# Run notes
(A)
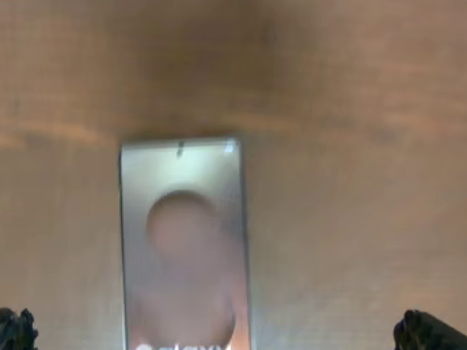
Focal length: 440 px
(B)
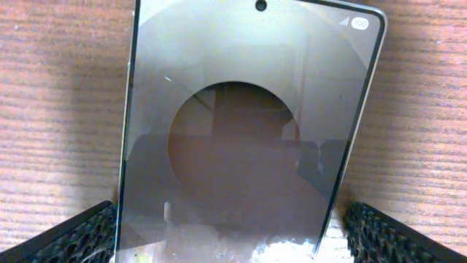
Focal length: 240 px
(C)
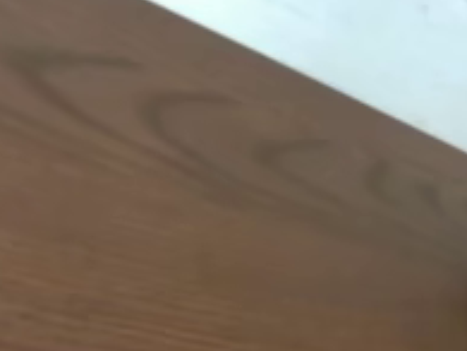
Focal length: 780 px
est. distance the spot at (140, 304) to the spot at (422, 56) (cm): 39
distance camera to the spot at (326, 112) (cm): 69
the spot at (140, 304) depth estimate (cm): 44
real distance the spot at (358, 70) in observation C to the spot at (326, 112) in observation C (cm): 5
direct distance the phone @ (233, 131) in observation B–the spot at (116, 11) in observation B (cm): 6
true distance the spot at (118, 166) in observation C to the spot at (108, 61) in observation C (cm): 8
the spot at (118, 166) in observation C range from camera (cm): 49
